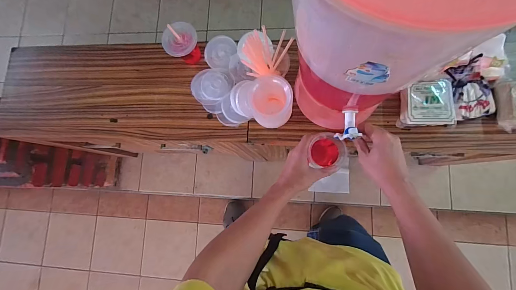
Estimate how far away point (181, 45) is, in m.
0.658
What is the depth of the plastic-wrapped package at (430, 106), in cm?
61.2
